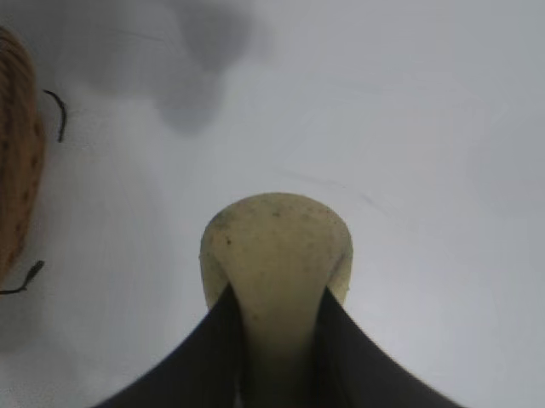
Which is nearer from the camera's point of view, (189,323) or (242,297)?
(242,297)

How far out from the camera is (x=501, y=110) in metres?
0.34

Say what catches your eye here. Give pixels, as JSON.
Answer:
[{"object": "pastry", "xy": [276, 255]}]

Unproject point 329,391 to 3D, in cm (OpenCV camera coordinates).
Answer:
(0.9, 3.3, 7.4)

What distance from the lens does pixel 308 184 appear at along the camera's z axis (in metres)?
0.33

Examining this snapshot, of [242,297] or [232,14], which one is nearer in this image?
[242,297]

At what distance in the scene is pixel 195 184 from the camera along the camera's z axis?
0.32m

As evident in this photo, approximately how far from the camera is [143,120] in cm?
31.9

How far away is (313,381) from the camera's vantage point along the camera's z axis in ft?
0.31

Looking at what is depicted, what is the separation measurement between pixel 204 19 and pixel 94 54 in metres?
0.08

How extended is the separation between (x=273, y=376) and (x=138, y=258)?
0.796 ft

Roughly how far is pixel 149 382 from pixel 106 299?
0.27m

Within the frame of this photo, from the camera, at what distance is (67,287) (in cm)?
31.7

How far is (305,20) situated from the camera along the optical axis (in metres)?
0.33

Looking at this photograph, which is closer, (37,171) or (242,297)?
(242,297)

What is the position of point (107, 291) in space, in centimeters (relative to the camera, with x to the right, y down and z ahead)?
(-12.2, 7.1, 31.9)

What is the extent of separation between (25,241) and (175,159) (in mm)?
121

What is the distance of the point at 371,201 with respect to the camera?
13.01 inches
